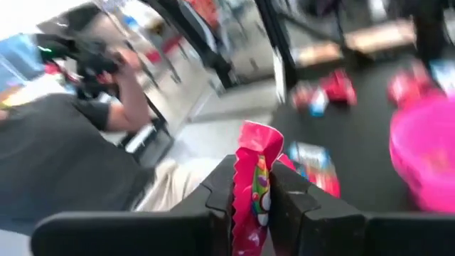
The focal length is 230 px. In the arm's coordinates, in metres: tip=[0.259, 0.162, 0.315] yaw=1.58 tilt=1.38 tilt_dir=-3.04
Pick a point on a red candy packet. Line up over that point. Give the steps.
Red candy packet: pixel (252, 186)
Spot straight below the gripper: below the image
Offset right in the image ~ 0.004 m
Offset up in the image ~ -0.023 m (as if seen from straight overhead; perspective puts the point's pixel above the landing spot)
Image right, in the arm's axes = (cos(yaw), sin(yaw)) = (cos(1.58), sin(1.58)) = (-0.009, 1.000)
Image up, in the arm's axes = (-sin(yaw), cos(yaw)) = (-1.000, -0.009)
Move = offset right * image right + offset up * image up = 0.004 * (-0.009, 1.000) + (-0.023) * (-1.000, -0.009) = (0.023, 0.004) m
New position = tip + move = (0.259, 0.162) + (0.023, 0.004) = (0.282, 0.166) m
Distance to move = sqrt(0.023**2 + 0.004**2) = 0.023 m
Lined up already (within 0.02 m)? 0.023 >= 0.02, so no
